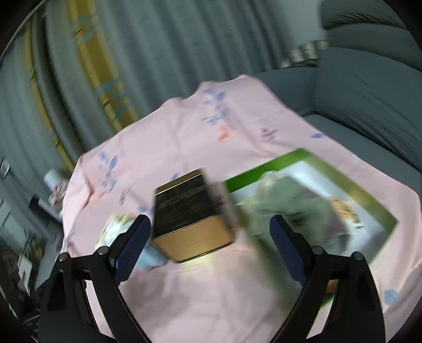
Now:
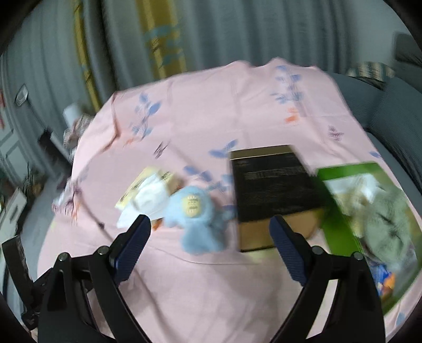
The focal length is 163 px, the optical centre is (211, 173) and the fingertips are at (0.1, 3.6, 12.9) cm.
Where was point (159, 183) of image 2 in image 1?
[117, 224]
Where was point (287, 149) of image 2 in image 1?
[196, 173]
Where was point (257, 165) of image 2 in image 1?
[167, 196]
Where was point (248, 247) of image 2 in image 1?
[179, 258]
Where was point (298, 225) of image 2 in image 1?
[196, 236]
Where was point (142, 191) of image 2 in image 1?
[108, 233]
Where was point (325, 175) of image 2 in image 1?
[240, 184]
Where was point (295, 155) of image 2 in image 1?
[200, 177]
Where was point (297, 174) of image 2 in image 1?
[195, 194]
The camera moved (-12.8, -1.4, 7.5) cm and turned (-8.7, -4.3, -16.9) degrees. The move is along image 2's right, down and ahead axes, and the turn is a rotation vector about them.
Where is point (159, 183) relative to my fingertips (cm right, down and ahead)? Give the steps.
Same point in image 1: (117, 224)
Lens distortion: too large to triangulate
Depth by eye: about 29.7 cm
Right of the camera: about -10.0 cm
Down from the camera: about 2.0 cm
From the fingertips = (right, down, depth) - fingertips = (-10.0, 2.0, 29.7) - (0.1, 3.6, 12.9) = (-10.1, -1.6, 16.8) cm
Is that point where the fingertips would close? no
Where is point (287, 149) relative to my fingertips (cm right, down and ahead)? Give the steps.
Same point in image 1: (196, 173)
Lens distortion: too large to triangulate
Depth by eye: about 25.2 cm
Right of the camera: about 12.8 cm
Down from the camera: about -4.0 cm
From the fingertips = (right, down, depth) - fingertips = (12.8, -4.0, 25.2) - (0.1, 3.6, 12.9) = (12.7, -7.6, 12.3) cm
Is that point where the fingertips would close? no
